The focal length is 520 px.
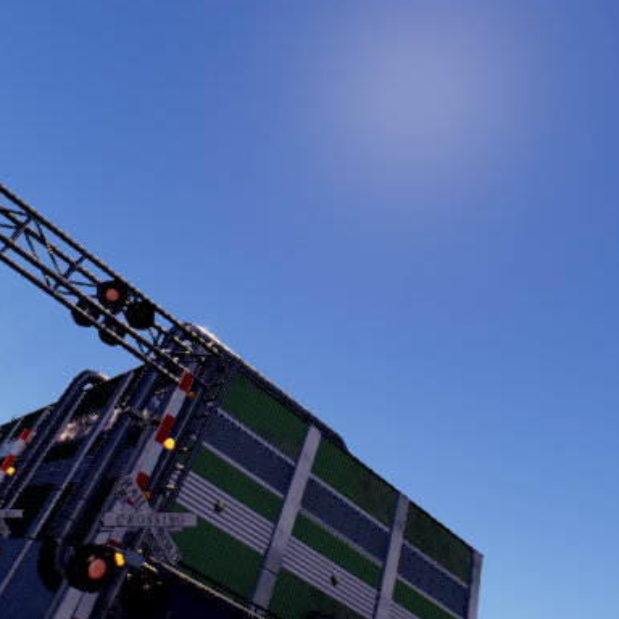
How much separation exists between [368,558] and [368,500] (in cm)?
295

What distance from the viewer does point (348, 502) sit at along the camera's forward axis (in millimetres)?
29818

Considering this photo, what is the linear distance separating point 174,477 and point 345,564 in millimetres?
11276

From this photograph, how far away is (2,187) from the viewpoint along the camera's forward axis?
10727 mm

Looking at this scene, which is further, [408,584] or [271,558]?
[408,584]

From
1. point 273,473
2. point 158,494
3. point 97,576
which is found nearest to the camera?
point 97,576

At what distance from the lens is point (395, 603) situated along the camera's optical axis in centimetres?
3017

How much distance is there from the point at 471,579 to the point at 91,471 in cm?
2589

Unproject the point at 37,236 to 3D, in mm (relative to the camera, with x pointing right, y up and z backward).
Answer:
(-6447, 1713, -11766)

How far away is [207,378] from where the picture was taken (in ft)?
43.0

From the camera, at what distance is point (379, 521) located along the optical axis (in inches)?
1222

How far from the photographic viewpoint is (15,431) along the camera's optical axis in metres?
46.8

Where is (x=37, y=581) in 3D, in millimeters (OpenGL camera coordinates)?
(-11524, -11459, -21929)

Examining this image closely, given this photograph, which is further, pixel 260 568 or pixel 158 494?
pixel 260 568

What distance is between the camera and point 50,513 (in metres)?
26.1

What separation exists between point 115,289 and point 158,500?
183 inches

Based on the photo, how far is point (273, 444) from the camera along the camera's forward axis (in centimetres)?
2729

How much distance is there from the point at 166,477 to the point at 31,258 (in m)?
6.00

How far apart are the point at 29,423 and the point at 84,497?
27996 mm

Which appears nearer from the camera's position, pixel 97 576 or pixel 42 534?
pixel 97 576

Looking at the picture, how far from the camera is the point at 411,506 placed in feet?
109

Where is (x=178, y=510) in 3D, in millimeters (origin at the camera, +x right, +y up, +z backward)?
(-5812, -8761, -22843)

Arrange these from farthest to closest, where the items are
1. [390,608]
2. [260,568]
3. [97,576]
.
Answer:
1. [390,608]
2. [260,568]
3. [97,576]
